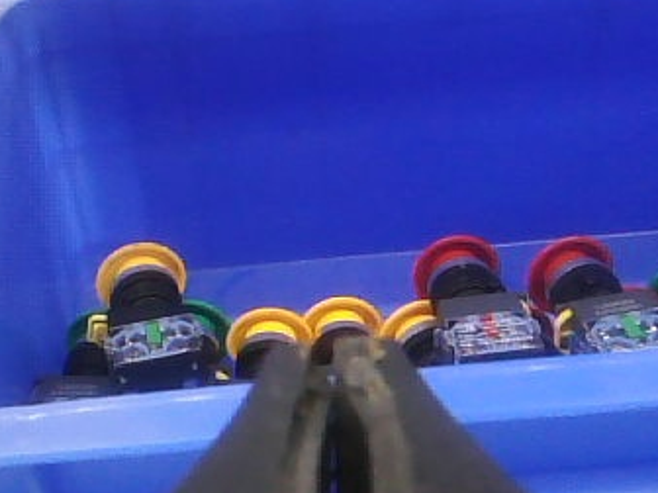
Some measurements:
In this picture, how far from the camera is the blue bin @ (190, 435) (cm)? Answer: From where the picture was taken, the blue bin @ (190, 435) is about 17 cm away.
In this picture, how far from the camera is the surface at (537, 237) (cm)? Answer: From where the picture was taken, the surface at (537, 237) is about 52 cm away.
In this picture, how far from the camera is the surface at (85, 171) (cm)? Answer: From where the picture was taken, the surface at (85, 171) is about 48 cm away.
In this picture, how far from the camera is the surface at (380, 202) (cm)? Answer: From where the picture was taken, the surface at (380, 202) is about 50 cm away.
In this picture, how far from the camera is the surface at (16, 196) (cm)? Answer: From where the picture was taken, the surface at (16, 196) is about 40 cm away.
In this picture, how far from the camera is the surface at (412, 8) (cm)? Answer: From where the picture was taken, the surface at (412, 8) is about 45 cm away.
